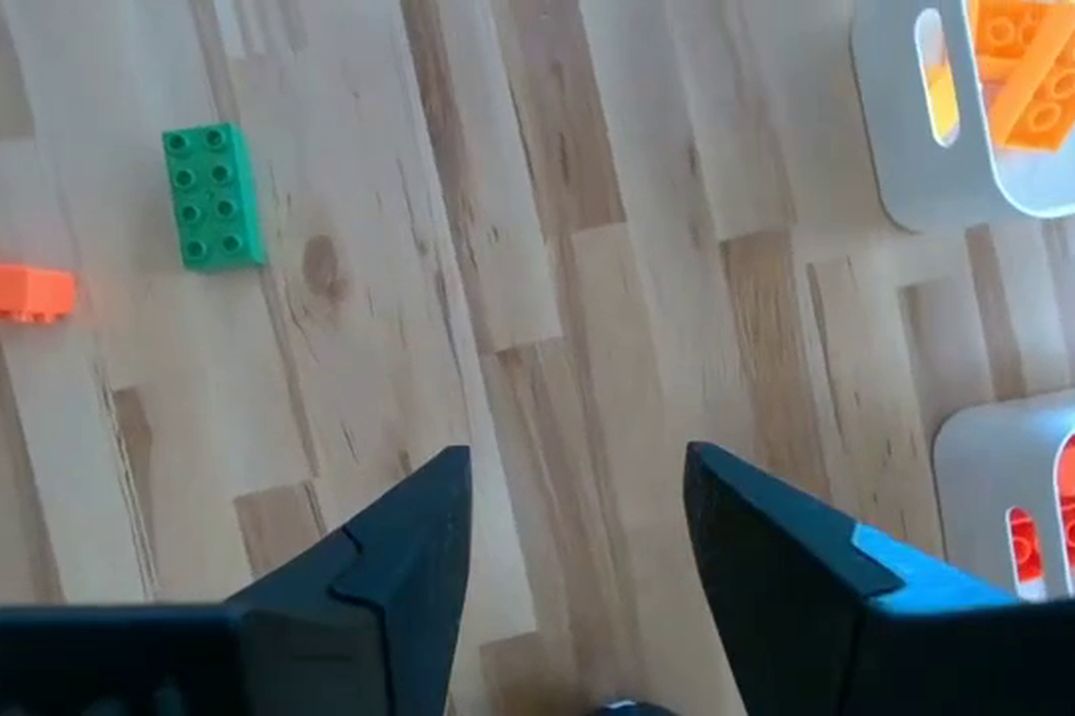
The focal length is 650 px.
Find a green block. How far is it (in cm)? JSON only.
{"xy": [208, 158], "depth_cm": 29.3}
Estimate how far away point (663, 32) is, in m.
0.330
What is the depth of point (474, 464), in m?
0.326
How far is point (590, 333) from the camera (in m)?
0.329
